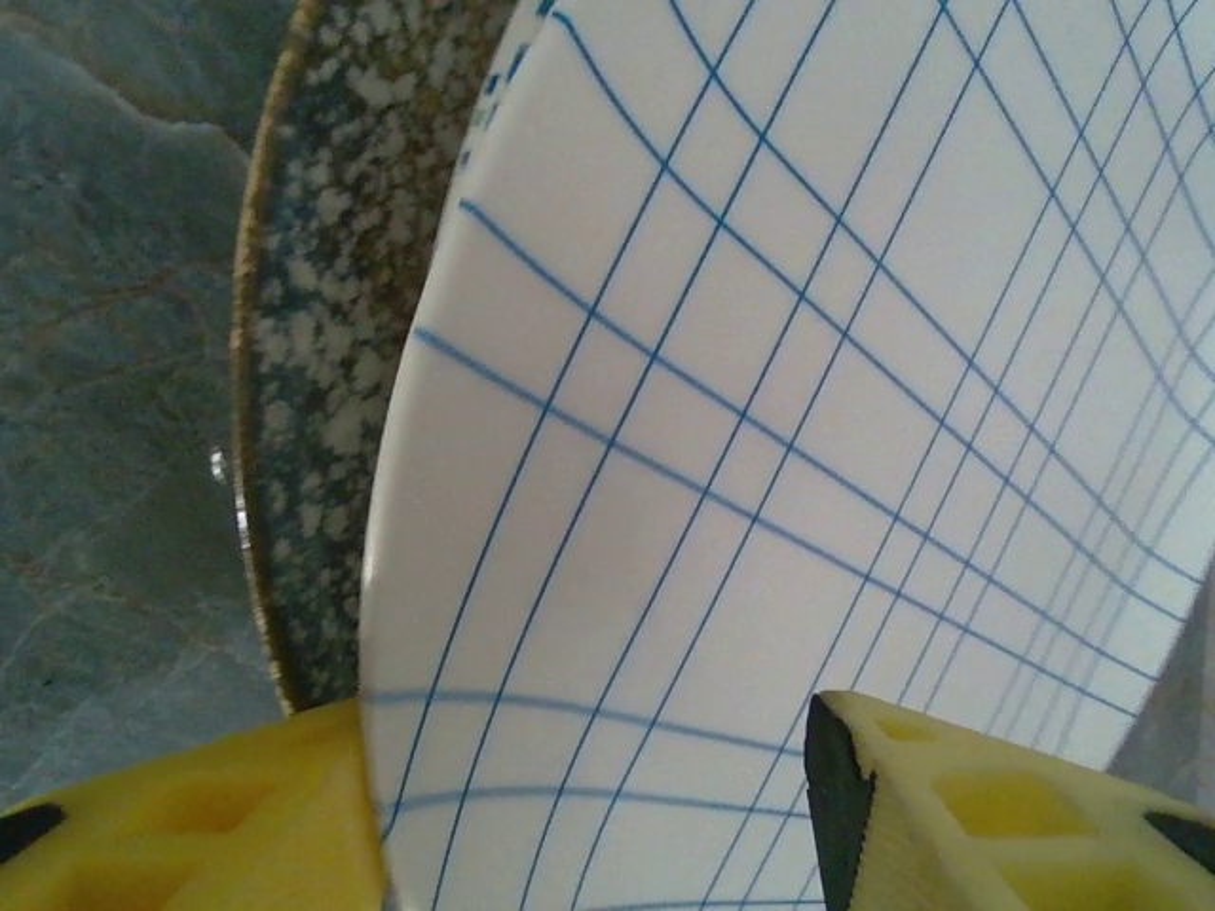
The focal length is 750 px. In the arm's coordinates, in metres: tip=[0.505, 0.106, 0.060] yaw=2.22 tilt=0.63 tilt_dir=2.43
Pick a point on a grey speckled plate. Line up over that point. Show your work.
Grey speckled plate: pixel (325, 323)
Where the gripper would land: (528, 659)
Gap right in the image ≈ -0.022 m
Gap up in the image ≈ 0.051 m
Image right, in the arm's axes = (cos(yaw), sin(yaw)) = (cos(2.22), sin(2.22)) = (-0.605, 0.797)
Image up, in the arm's axes = (-sin(yaw), cos(yaw)) = (-0.797, -0.605)
Move = gap right · image right + gap up · image up = -0.022 · (-0.605, 0.797) + 0.051 · (-0.797, -0.605) = (-0.027, -0.048) m
New position = tip + move = (0.505, 0.106) + (-0.027, -0.048) = (0.478, 0.058) m
Distance to move = √((-0.027)² + (-0.048)²) = 0.055 m
Lined up before moving (within 0.02 m)? 0.055 ≥ 0.02, so no
